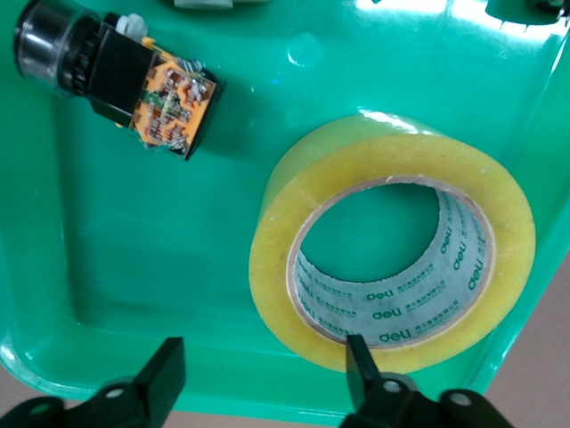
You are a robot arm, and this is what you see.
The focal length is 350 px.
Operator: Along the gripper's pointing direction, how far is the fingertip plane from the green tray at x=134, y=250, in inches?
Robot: 0.9 inches
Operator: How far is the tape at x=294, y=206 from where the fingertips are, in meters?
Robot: 0.079 meters
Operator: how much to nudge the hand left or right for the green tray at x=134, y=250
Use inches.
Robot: 2.8 inches left
